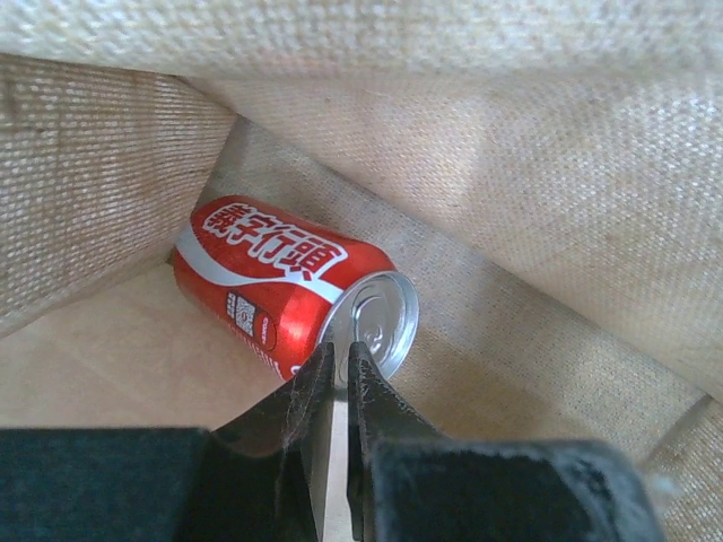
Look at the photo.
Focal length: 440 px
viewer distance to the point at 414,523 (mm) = 29
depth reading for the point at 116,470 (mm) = 31
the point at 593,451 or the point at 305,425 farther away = point at 305,425
